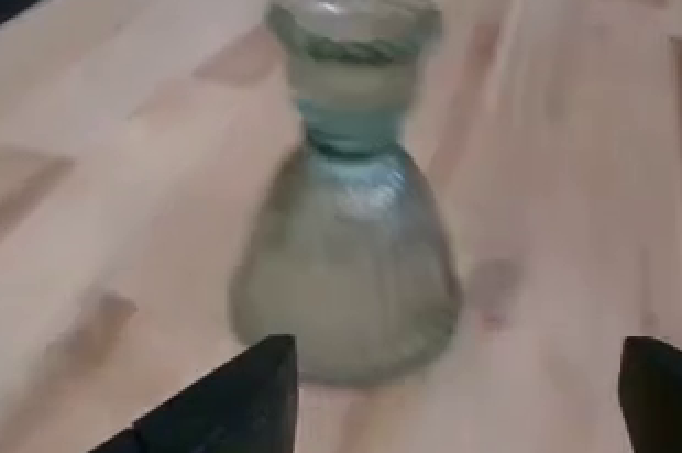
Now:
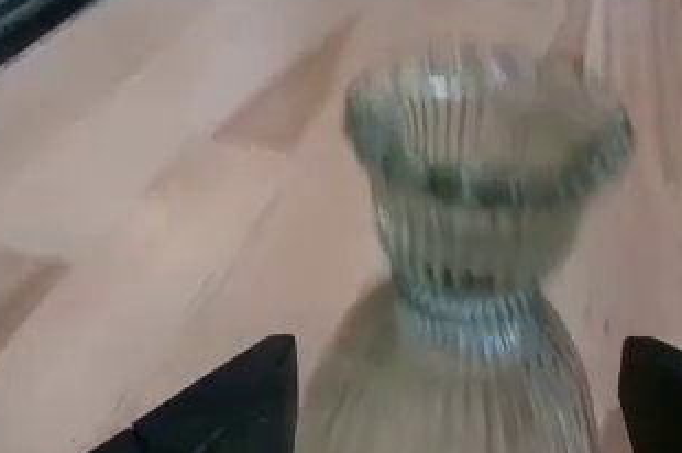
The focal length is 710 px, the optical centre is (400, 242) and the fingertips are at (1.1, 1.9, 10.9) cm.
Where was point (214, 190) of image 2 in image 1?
[187, 113]
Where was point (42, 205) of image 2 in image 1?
[51, 121]
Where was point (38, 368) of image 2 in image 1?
[52, 228]
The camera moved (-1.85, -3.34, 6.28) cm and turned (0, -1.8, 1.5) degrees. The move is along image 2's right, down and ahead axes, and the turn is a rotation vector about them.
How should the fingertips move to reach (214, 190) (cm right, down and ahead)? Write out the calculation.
Match in image 1: (187, 113)
Lens distortion: small
Corrected for the turn = (187, 113) rotated by (0, 1.8, -1.5) degrees = (208, 119)
Parallax in y = 119 - 190 = -71 px
Pixels from centre = 119 - 242 = -123 px
Depth = (focal length * move down - pixels from centre * move ahead) / parallax = (710 * (-3.34) - (-123) * 6.28) / (-71) = (-2371.4 - (-772.44)) / (-71) = -1598.96 / (-71) = 22.5 cm
Right of the camera = (x - centre x) * depth / focal length = (214 - 400) * 22.5 / 710 = -5.9 cm
Down from the camera = (y - centre y) * depth / focal length = (190 - 242) * 22.5 / 710 = -1.6 cm
Offset = (right, down, depth) - fingertips = (-5.9, -1.6, 22.5) - (1.1, 1.9, 10.9) = (-7.0, -3.5, 11.6) cm
Between the fingers? no
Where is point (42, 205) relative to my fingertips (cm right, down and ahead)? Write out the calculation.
Match in image 1: (51, 121)
Lens distortion: small
Corrected for the turn = (51, 121) rotated by (0, 1.8, -1.5) degrees = (75, 132)
Parallax in y = 132 - 205 = -73 px
Pixels from centre = 132 - 242 = -110 px
Depth = (focal length * move down - pixels from centre * move ahead) / parallax = (710 * (-3.34) - (-110) * 6.28) / (-73) = (-2371.4 - (-690.8)) / (-73) = -1680.6 / (-73) = 23.0 cm
Right of the camera = (x - centre x) * depth / focal length = (42 - 400) * 23.0 / 710 = -11.6 cm
Down from the camera = (y - centre y) * depth / focal length = (205 - 242) * 23.0 / 710 = -1.2 cm
Offset = (right, down, depth) - fingertips = (-11.6, -1.2, 23.0) - (1.1, 1.9, 10.9) = (-12.7, -3.1, 12.1) cm
Between the fingers? no
